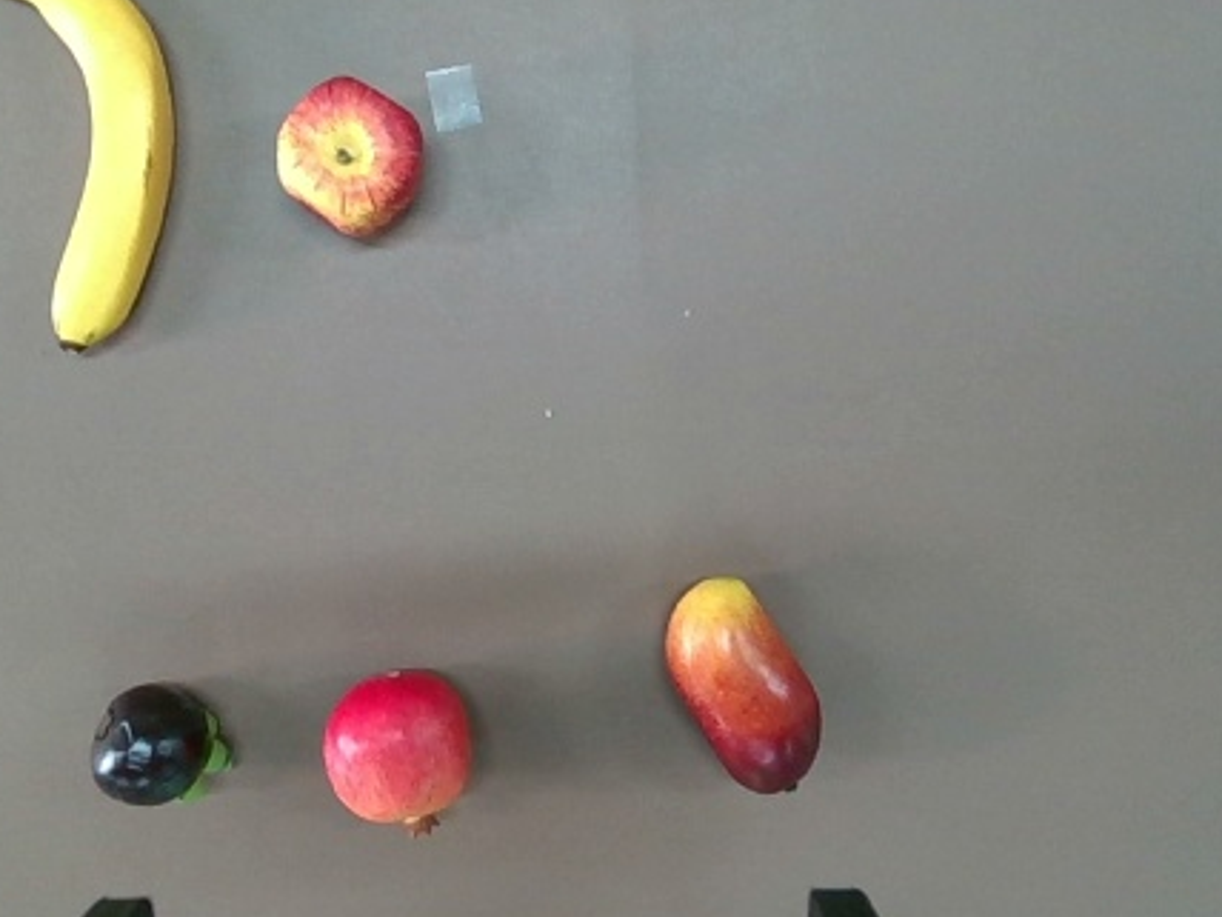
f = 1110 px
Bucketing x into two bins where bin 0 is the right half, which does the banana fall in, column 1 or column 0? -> column 1
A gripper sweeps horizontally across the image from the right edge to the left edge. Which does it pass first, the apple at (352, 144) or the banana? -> the apple
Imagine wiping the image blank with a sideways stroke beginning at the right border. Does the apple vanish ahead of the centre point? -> no
